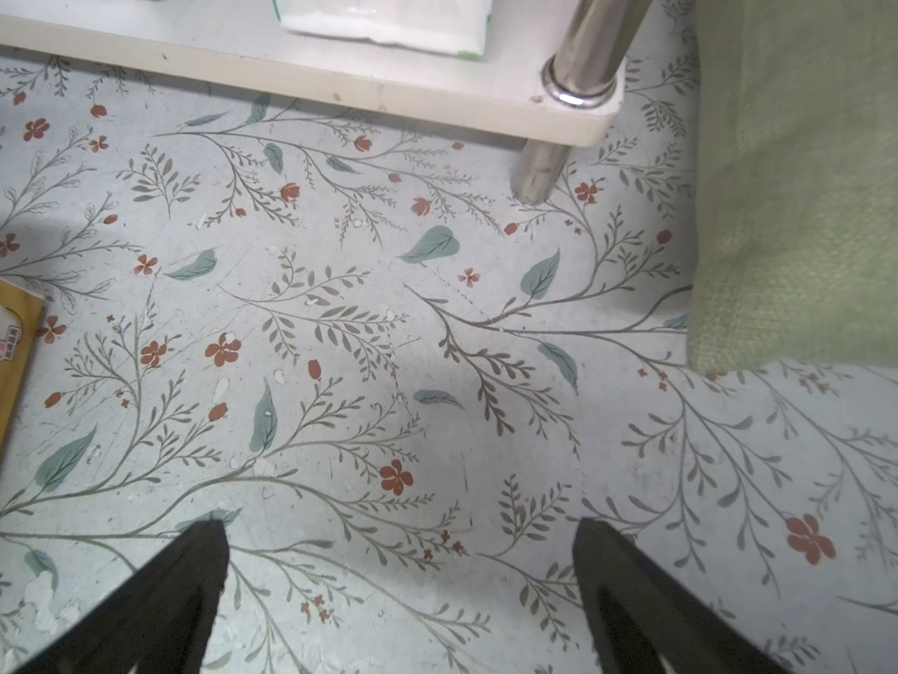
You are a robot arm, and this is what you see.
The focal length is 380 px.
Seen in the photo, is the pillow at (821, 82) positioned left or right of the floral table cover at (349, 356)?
right
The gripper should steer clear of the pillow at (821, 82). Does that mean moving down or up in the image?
down
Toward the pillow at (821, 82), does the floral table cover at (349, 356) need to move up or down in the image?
up
